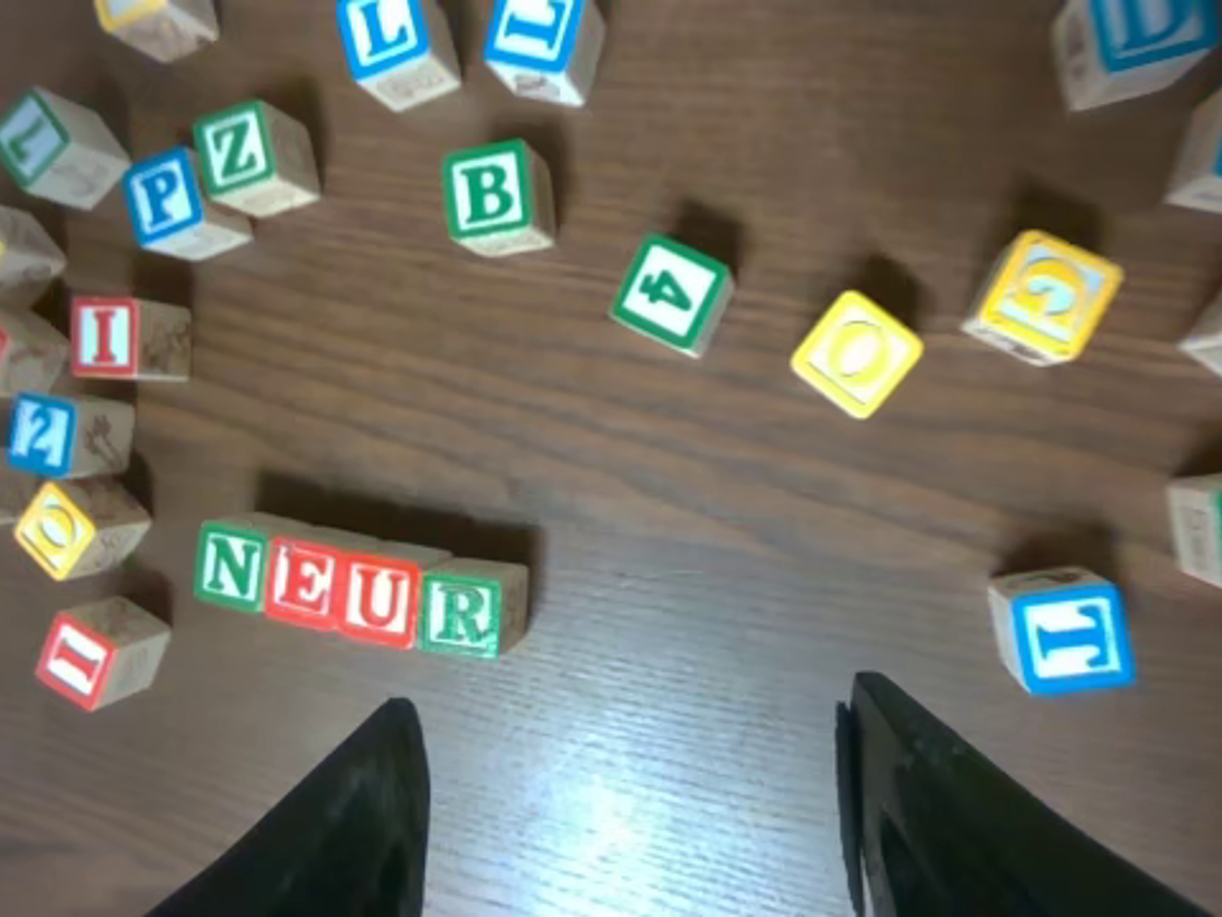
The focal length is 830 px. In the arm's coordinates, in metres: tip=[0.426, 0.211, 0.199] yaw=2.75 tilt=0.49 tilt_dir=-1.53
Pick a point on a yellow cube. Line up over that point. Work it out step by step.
Yellow cube: pixel (1055, 284)
Where the gripper would land: (740, 560)
Error right in the picture ≈ 0.095 m
Error up in the picture ≈ 0.088 m
Picture right, in the arm's axes = (cos(yaw), sin(yaw)) = (cos(2.75), sin(2.75)) = (-0.924, 0.382)
Picture up, in the arm's axes = (-sin(yaw), cos(yaw)) = (-0.382, -0.924)
Move = error right × picture right + error up × picture up = 0.095 × (-0.924, 0.382) + 0.088 × (-0.382, -0.924) = (-0.121, -0.045) m
Goal = tip + move = (0.426, 0.211) + (-0.121, -0.045) = (0.305, 0.166) m
Distance to move = √((-0.121)² + (-0.045)²) = 0.129 m
Lined up before the move (within 0.02 m)? 0.129 ≥ 0.02, so no
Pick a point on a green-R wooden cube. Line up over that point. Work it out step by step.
Green-R wooden cube: pixel (675, 296)
Where the gripper would land: (740, 560)
Error right in the picture ≈ -0.018 m
Error up in the picture ≈ 0.088 m
Picture right, in the arm's axes = (cos(yaw), sin(yaw)) = (cos(2.75), sin(2.75)) = (-0.924, 0.382)
Picture up, in the arm's axes = (-sin(yaw), cos(yaw)) = (-0.382, -0.924)
Move = error right × picture right + error up × picture up = -0.018 × (-0.924, 0.382) + 0.088 × (-0.382, -0.924) = (-0.017, -0.088) m
Goal = tip + move = (0.426, 0.211) + (-0.017, -0.088) = (0.409, 0.123) m
Distance to move = √((-0.017)² + (-0.088)²) = 0.090 m
Lined up before the move (within 0.02 m)? 0.090 ≥ 0.02, so no
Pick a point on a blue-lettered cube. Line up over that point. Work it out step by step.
Blue-lettered cube: pixel (1060, 607)
Where the gripper would land: (740, 560)
Error right in the picture ≈ 0.097 m
Error up in the picture ≈ -0.007 m
Picture right, in the arm's axes = (cos(yaw), sin(yaw)) = (cos(2.75), sin(2.75)) = (-0.924, 0.382)
Picture up, in the arm's axes = (-sin(yaw), cos(yaw)) = (-0.382, -0.924)
Move = error right × picture right + error up × picture up = 0.097 × (-0.924, 0.382) + (-0.007) × (-0.382, -0.924) = (-0.087, 0.044) m
Goal = tip + move = (0.426, 0.211) + (-0.087, 0.044) = (0.339, 0.255) m
Distance to move = √((-0.087)² + 0.044²) = 0.097 m
Lined up before the move (within 0.02 m)? 0.097 ≥ 0.02, so no
